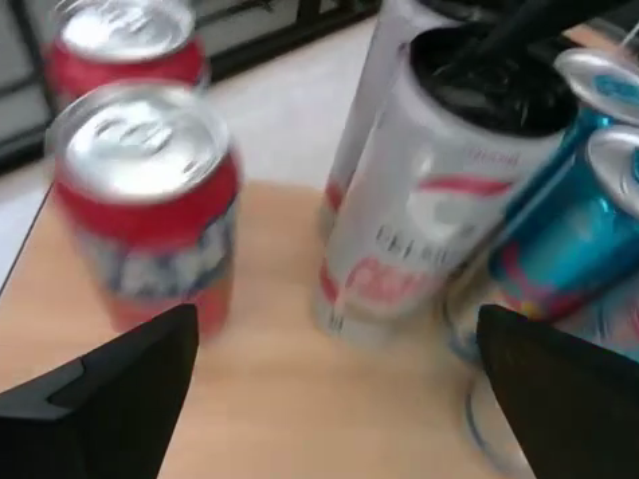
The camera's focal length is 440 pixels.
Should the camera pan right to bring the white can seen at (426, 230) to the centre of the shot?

Yes

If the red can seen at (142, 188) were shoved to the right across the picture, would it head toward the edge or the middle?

The middle

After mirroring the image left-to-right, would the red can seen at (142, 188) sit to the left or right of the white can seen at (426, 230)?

Right

